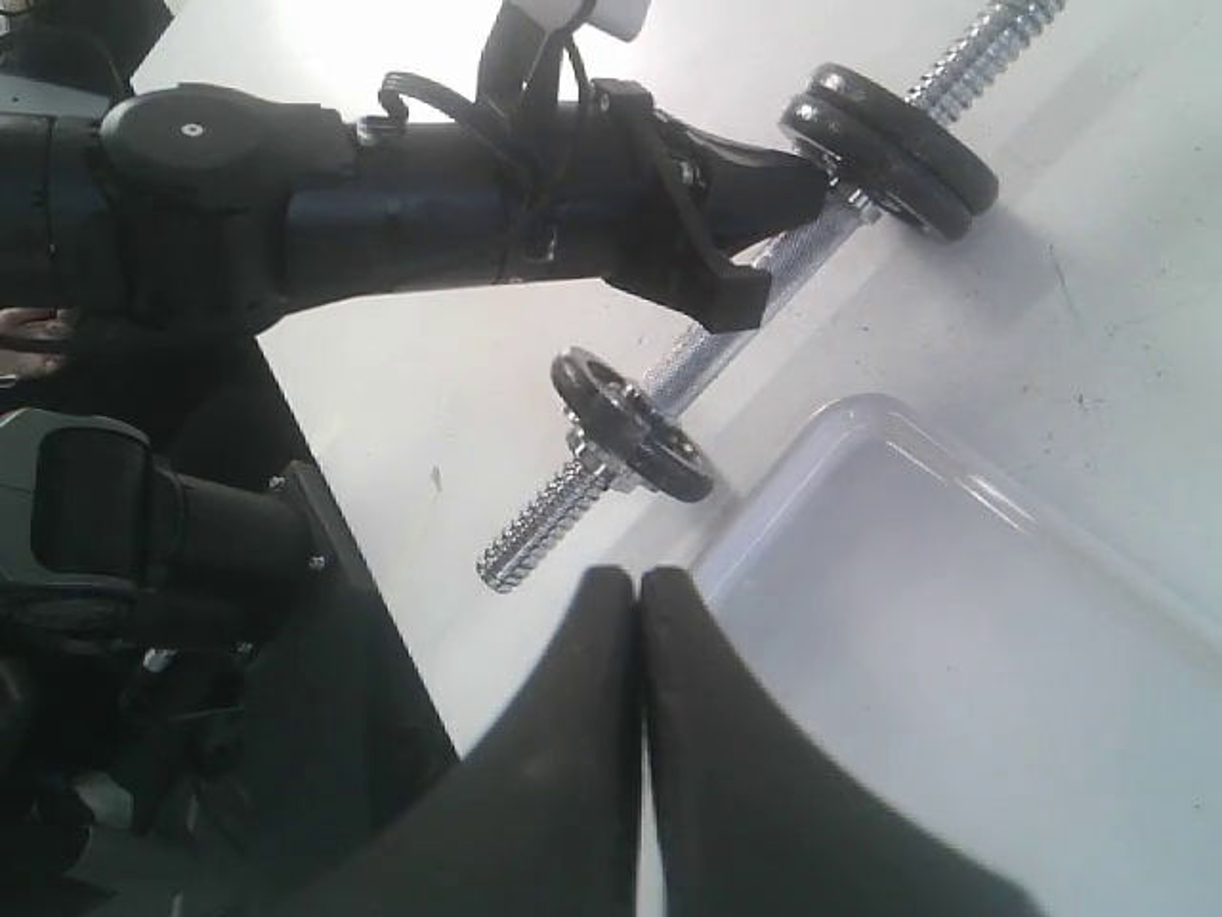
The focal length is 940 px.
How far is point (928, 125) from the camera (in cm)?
34.1
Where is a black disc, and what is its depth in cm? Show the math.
Pixel: (860, 96)
Endpoints: (820, 68), (995, 197)
Size in the image = √((995 - 820)² + (197 - 68)²) = 217 px
Real size ≈ 8.4 cm
Depth = focal length × real size / size in the image = 940 × 8.4 / 217 = 36.4 cm
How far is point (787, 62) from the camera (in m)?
0.490
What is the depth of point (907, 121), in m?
0.340
